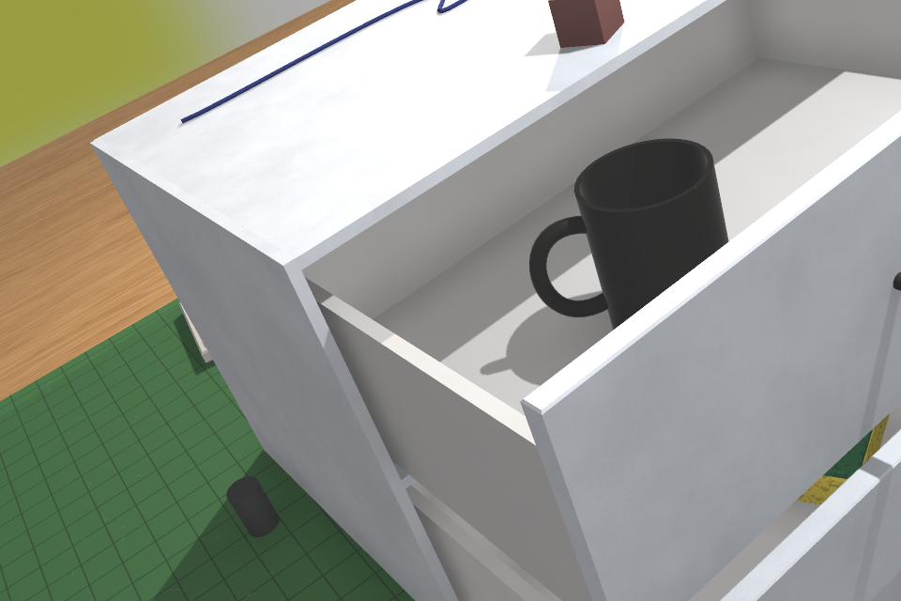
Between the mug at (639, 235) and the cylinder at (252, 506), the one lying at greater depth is the cylinder.
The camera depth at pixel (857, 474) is 18.3 inches.
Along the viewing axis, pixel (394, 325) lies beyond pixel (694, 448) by 10.8 inches.
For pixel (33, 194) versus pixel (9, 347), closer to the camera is pixel (9, 347).
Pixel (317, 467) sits 27.4 inches from the camera.
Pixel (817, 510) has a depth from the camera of 17.9 inches.
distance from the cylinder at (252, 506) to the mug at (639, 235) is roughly 15.8 inches
